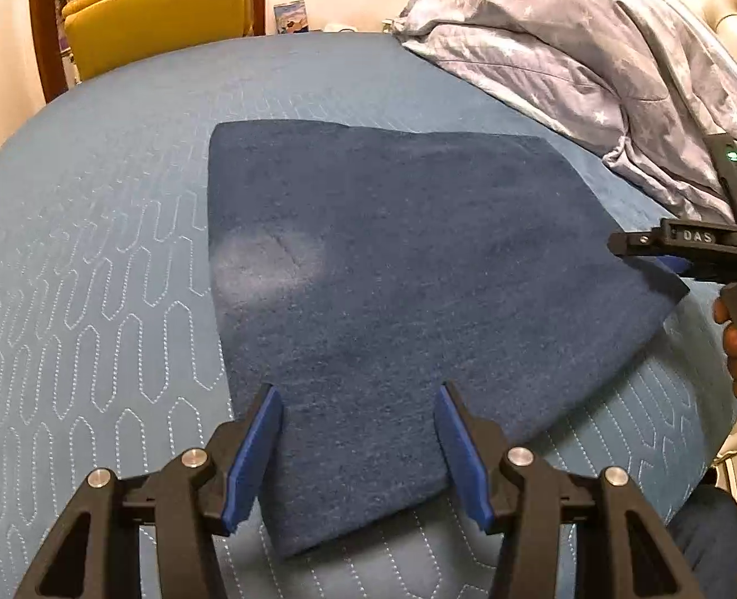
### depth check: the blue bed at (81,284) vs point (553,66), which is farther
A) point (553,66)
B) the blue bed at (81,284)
A

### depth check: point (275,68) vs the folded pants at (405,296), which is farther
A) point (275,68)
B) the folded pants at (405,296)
A

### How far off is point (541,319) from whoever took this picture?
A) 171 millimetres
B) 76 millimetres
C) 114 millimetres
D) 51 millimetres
A

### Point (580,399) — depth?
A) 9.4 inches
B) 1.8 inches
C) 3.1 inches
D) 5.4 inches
D

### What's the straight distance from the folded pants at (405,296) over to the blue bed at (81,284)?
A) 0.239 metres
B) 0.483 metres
A

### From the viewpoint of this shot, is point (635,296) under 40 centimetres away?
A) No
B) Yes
B

